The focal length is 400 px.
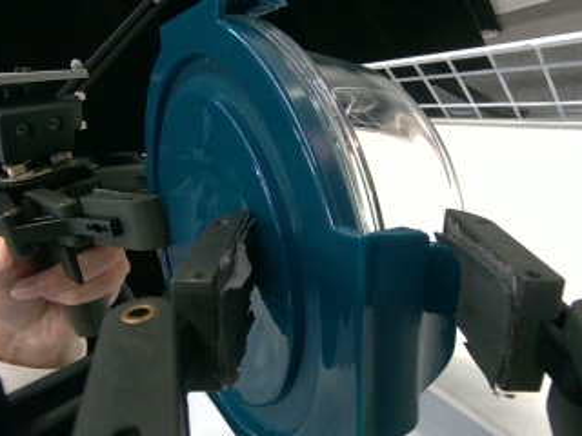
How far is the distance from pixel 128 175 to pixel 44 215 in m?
0.054

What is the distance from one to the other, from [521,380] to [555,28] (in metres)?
1.943

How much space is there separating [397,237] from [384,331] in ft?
0.062

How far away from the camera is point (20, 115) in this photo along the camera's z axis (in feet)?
0.759

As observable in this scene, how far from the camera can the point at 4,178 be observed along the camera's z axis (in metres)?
0.232

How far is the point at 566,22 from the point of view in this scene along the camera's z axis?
4.854ft

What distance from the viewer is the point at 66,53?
3.225 ft

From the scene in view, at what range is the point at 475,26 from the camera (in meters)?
1.150

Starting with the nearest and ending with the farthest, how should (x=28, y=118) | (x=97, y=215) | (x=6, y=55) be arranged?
1. (x=97, y=215)
2. (x=28, y=118)
3. (x=6, y=55)

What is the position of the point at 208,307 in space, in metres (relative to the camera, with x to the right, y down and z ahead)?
(-0.014, 0.015, 0.068)

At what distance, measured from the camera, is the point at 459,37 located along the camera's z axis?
4.000ft

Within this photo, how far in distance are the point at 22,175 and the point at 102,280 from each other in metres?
0.084

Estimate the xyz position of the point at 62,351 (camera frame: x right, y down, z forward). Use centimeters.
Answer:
(-17.8, 10.5, 31.9)

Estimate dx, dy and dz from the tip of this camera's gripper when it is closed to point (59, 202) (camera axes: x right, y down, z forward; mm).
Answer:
(-126, -14, 83)

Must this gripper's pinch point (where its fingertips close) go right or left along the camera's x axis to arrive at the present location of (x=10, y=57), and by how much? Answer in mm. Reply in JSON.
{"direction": "left", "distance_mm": 655}

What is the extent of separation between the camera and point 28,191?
22.0cm

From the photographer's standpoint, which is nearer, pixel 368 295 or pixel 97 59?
pixel 368 295

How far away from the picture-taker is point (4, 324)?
0.286 m

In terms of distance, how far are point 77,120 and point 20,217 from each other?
0.289ft

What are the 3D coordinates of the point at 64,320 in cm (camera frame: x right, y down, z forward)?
(-16.8, 7.7, 30.3)

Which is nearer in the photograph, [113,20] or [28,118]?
[28,118]

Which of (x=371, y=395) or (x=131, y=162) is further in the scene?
(x=131, y=162)

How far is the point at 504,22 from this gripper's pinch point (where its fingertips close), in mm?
2044

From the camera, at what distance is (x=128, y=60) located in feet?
3.420

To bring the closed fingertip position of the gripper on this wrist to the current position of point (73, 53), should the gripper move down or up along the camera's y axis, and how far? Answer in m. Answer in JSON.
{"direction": "up", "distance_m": 0.408}

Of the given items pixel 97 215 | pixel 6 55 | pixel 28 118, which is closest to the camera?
pixel 97 215

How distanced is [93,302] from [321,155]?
0.842 ft
